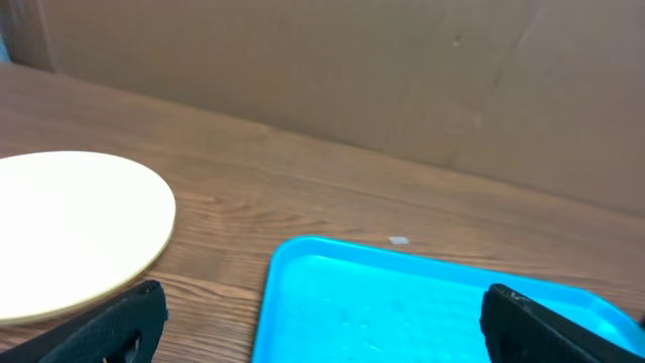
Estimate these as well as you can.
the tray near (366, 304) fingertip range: 23.3 cm.
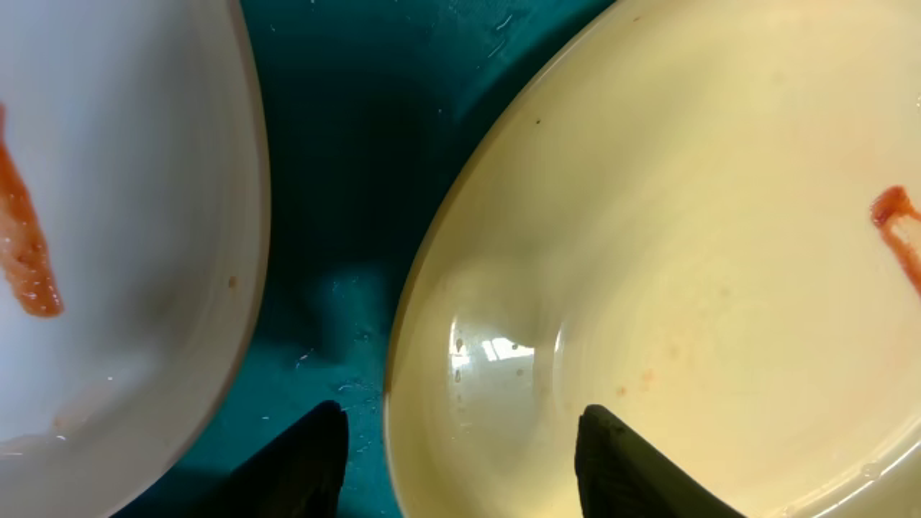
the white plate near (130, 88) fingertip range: 8.5 cm.
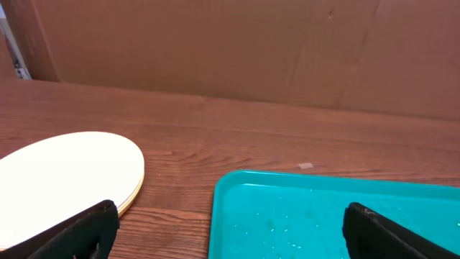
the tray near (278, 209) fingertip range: 23.4 cm.
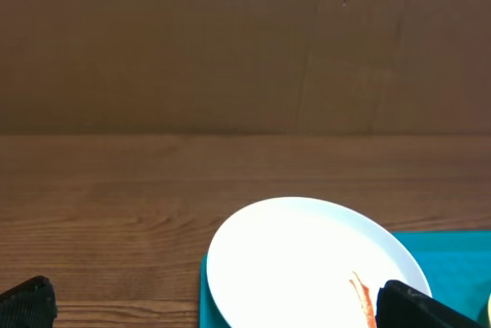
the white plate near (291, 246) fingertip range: 25.7 cm.
